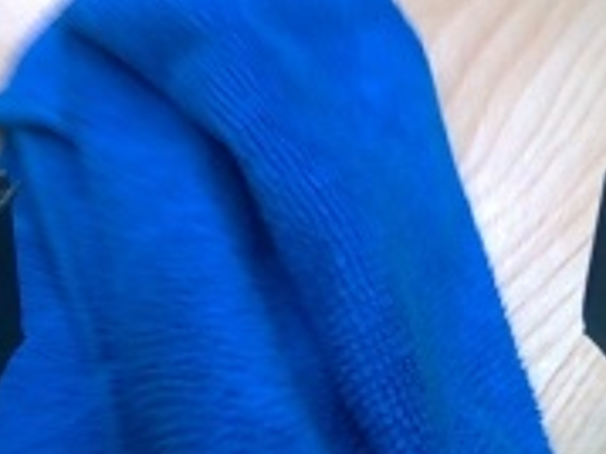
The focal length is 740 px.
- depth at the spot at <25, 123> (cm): 16.8
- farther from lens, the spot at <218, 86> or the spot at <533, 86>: spot at <533, 86>
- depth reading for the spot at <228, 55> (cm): 14.4
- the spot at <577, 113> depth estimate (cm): 20.8
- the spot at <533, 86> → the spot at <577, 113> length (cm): 1.4
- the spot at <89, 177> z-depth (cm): 15.0
